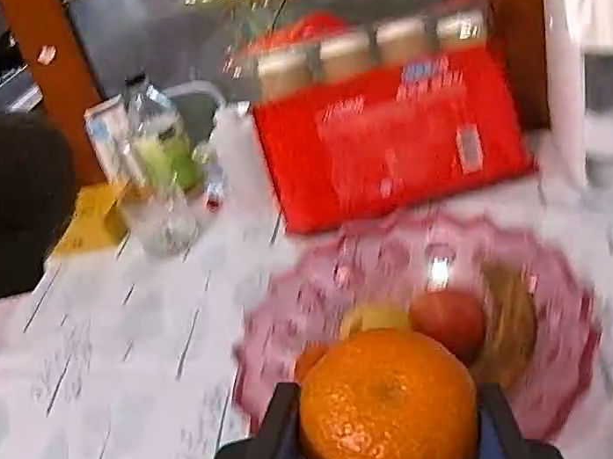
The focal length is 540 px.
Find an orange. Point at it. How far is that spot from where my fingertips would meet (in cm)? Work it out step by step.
Where the fingertips would meet: at (391, 404), depth ≈ 12.9 cm
Orange: at (387, 414), depth ≈ 9.6 cm
Forward = object depth − fingertip depth = 9.6 − 12.9 = -3.3 cm
Right of the fingertips ≈ -0.1 cm
Down from the fingertips ≈ -0.7 cm
Total distance = √(forward² + right² + down²) = √((-3.3)² + (-0.1)² + (-0.7)²) = 3.4 cm
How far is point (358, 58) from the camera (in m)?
0.541
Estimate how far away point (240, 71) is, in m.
0.542
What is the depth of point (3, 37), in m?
1.631
